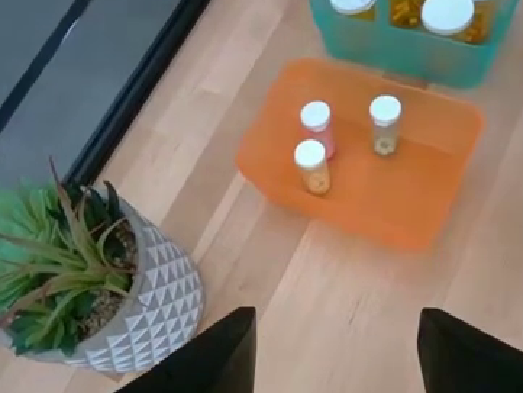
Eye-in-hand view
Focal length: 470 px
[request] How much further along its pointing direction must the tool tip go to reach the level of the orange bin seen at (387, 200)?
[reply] about 340 millimetres
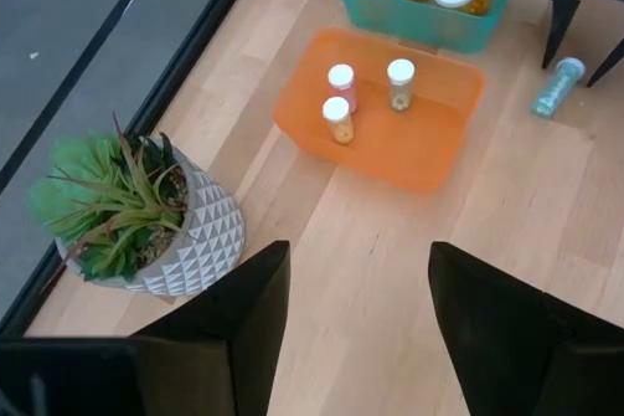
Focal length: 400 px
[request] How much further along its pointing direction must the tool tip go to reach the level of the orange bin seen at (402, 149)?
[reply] about 339 millimetres
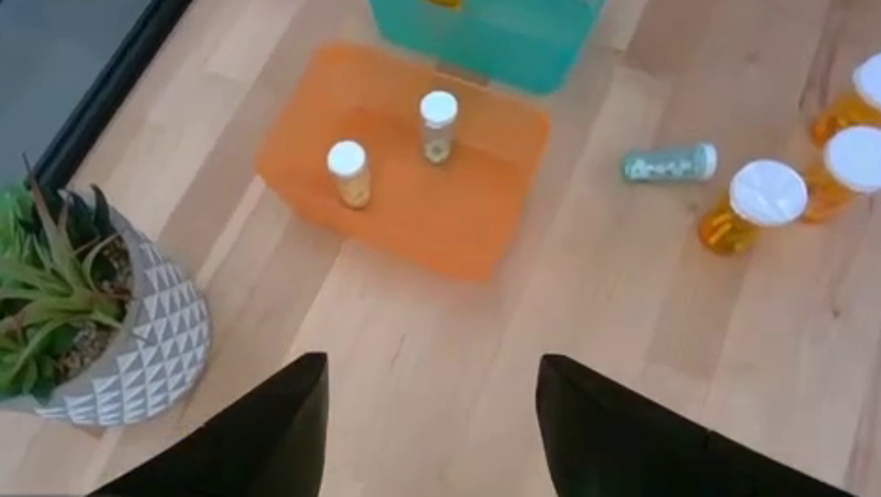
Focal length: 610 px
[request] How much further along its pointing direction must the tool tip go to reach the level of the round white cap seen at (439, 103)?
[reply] about 356 millimetres
